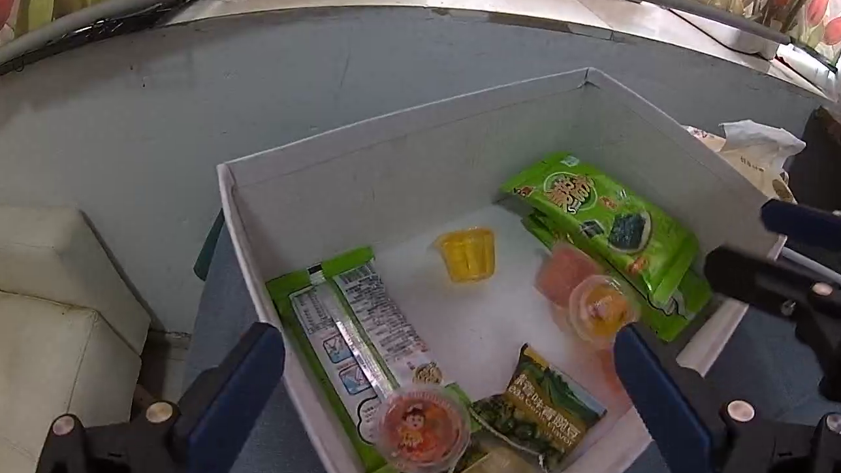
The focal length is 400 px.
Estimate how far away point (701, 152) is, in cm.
24.7
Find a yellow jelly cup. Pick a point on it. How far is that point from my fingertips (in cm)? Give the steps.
Where the fingertips would meet: at (451, 312), depth ≈ 13.1 cm
Yellow jelly cup: at (467, 251), depth ≈ 27.7 cm
Forward = object depth - fingertip depth = 27.7 - 13.1 = 14.6 cm
Right of the fingertips ≈ 1.1 cm
Down from the fingertips ≈ -0.4 cm
Total distance = sqrt(forward^2 + right^2 + down^2) = sqrt(14.6^2 + 1.1^2 + (-0.4)^2) = 14.6 cm
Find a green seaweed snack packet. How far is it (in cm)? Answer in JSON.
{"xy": [631, 232], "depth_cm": 26.7}
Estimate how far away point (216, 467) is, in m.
0.062
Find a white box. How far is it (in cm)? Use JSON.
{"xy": [395, 179], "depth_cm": 25.3}
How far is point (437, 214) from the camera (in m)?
0.302
